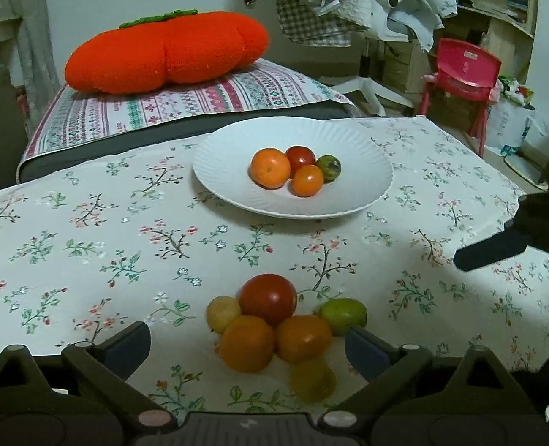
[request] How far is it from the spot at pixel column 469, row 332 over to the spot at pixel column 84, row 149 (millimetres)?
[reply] 483
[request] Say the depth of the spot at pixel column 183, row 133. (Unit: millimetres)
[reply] 427
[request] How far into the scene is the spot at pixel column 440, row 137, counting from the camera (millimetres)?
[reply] 527
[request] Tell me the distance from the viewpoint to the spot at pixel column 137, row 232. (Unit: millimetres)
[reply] 281
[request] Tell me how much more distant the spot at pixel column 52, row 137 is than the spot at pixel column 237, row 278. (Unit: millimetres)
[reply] 103
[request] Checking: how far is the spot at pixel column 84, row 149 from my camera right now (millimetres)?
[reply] 362
